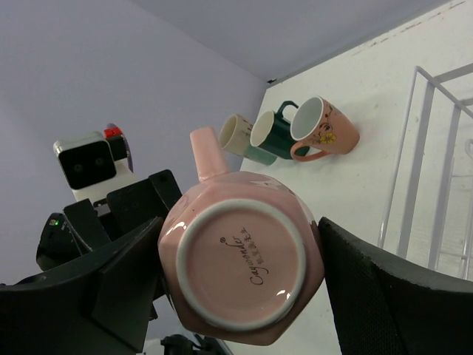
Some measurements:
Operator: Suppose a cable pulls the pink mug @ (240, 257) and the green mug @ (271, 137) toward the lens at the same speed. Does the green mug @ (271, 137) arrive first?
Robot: No
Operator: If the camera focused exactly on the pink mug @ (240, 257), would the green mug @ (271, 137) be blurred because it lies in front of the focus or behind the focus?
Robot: Behind the focus
